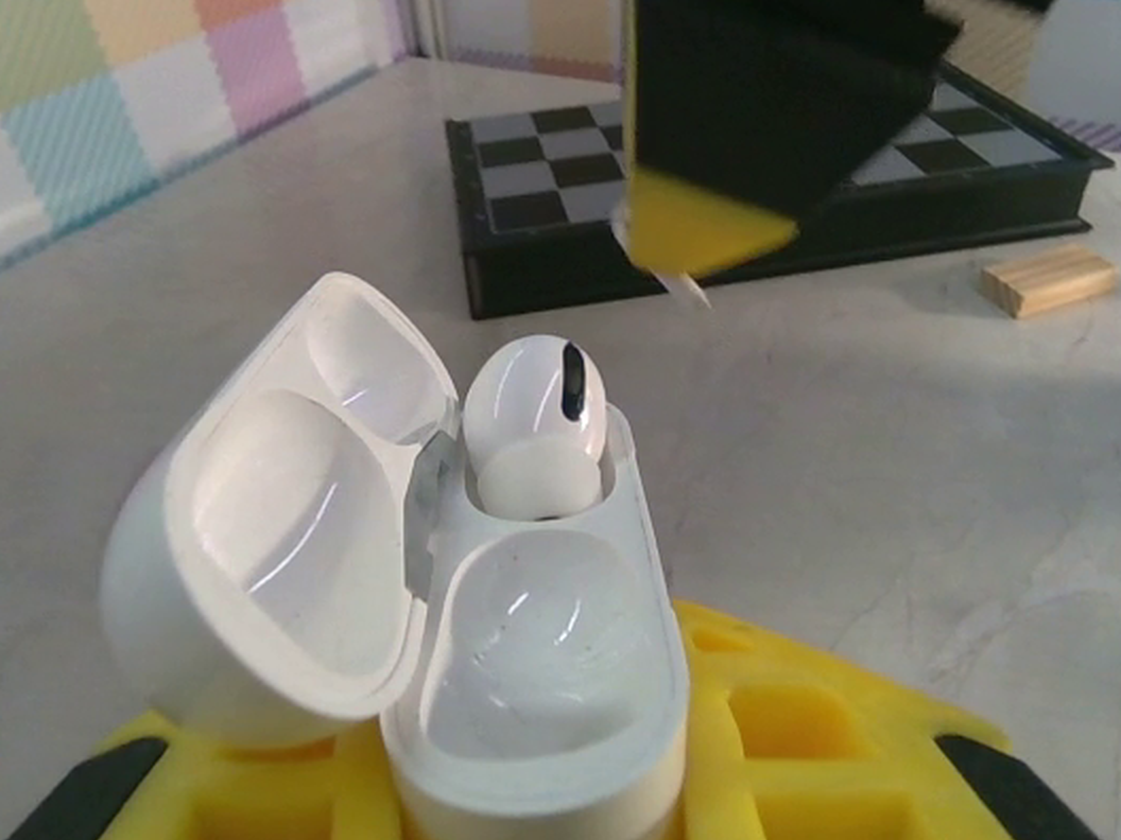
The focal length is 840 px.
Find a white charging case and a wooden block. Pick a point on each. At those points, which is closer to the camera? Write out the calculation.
White charging case: pixel (546, 675), depth ≈ 6.0 cm
Wooden block: pixel (1049, 278), depth ≈ 41.3 cm
Depths: 6.0 < 41.3
Closer: white charging case
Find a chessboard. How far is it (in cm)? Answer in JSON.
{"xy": [979, 175], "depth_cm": 44.7}
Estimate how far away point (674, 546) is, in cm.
31.5
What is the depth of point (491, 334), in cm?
43.4
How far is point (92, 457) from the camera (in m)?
0.379
